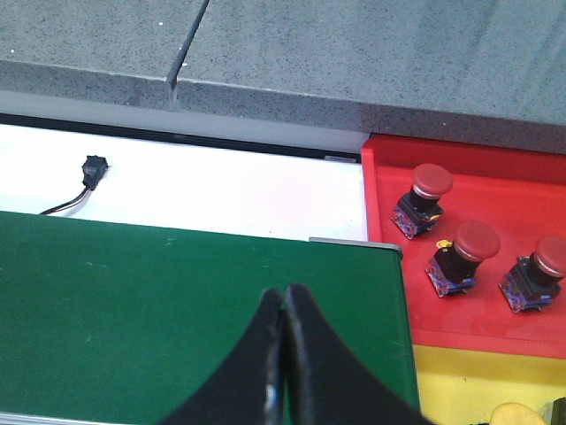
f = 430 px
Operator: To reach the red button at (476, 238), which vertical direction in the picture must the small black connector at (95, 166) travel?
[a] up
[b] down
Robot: b
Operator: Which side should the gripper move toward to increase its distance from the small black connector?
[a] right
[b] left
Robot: a
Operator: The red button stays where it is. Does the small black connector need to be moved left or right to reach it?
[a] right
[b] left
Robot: a
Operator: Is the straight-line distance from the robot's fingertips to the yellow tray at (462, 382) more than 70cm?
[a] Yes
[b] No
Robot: b
